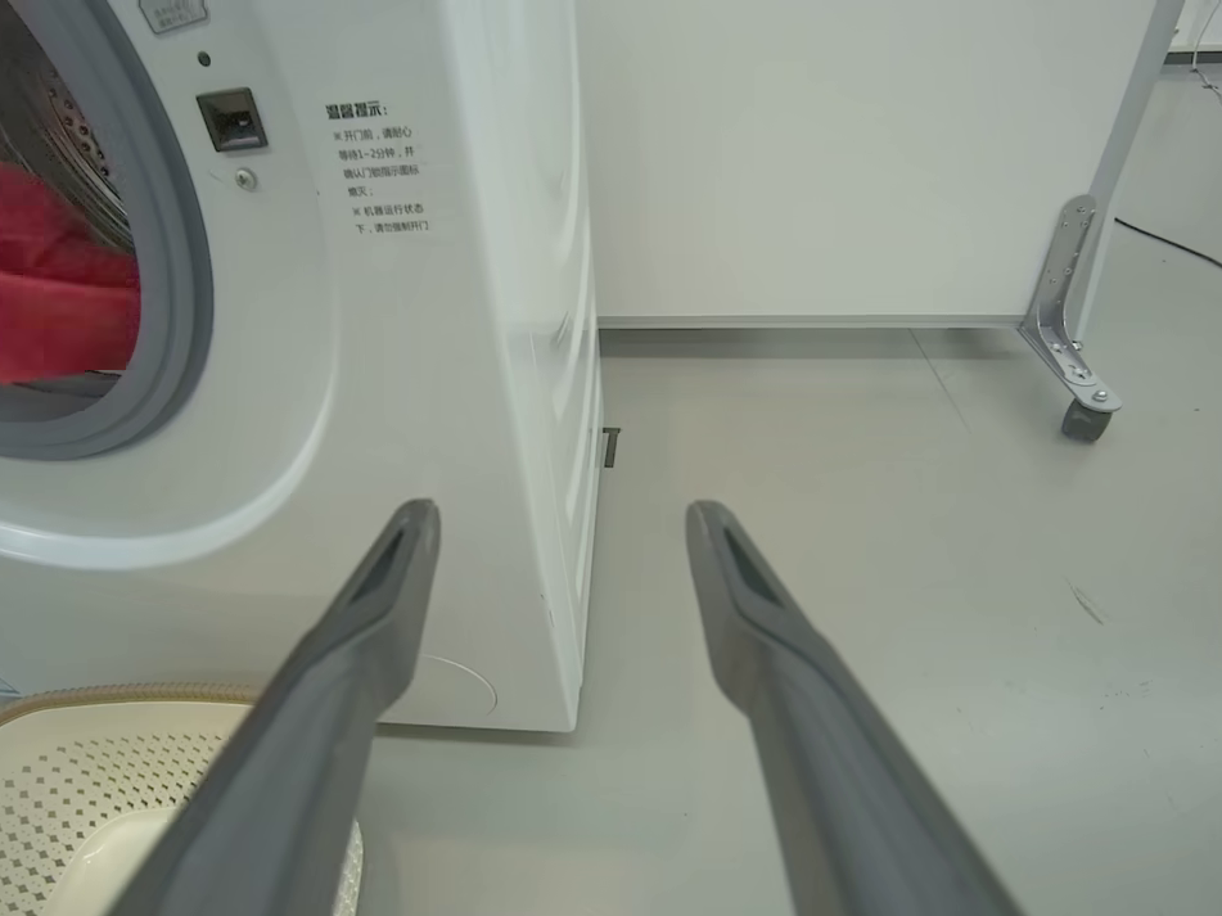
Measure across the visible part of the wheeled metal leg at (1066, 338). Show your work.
True size ≈ 24.2 cm
Opposite edges: (1053, 231), (1079, 440)
Apparent size = √((1079 − 1053)² + (440 − 231)²) = 211 px
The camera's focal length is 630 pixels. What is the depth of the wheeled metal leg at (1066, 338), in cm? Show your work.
Distance from the camera = focal length × true size / apparent size = 630 × 24.2 / 211 = 72.3 cm
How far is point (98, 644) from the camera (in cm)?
46.1
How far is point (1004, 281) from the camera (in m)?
0.751
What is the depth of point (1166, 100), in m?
1.562
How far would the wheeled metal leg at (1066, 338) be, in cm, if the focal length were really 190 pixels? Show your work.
Distance from the camera = focal length × true size / apparent size = 190 × 24.2 / 211 = 21.8 cm
